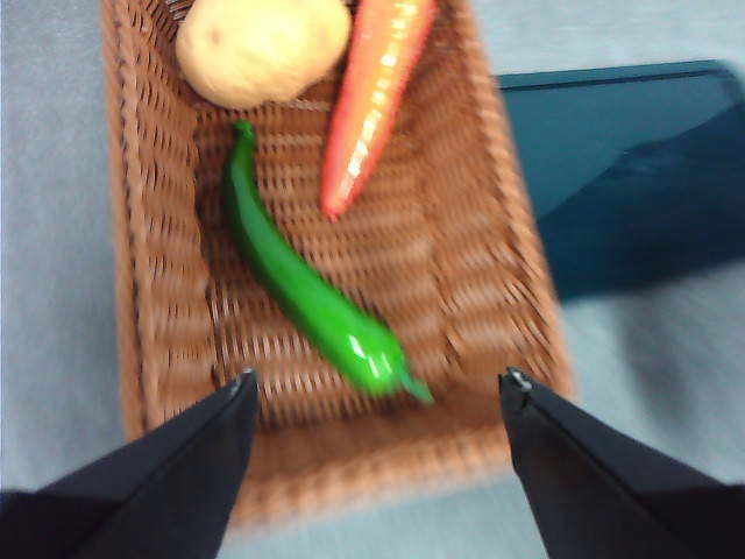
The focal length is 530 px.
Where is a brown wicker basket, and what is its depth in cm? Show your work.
Position in the image: (501, 249)
Opposite edges: (117, 267), (540, 243)
Size in the image = √((540 - 117)² + (267 - 243)²) = 424 px
Physical size ≈ 20.1 cm
Depth = focal length × physical size / size in the image = 530 × 20.1 / 424 = 25.1 cm
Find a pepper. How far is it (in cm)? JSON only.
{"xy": [305, 292], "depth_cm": 25.9}
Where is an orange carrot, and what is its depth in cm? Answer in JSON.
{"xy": [373, 98], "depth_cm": 28.7}
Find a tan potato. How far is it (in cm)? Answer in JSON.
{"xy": [262, 48], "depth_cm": 26.7}
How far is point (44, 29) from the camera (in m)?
0.300
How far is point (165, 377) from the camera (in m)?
0.218
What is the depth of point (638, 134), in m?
0.392
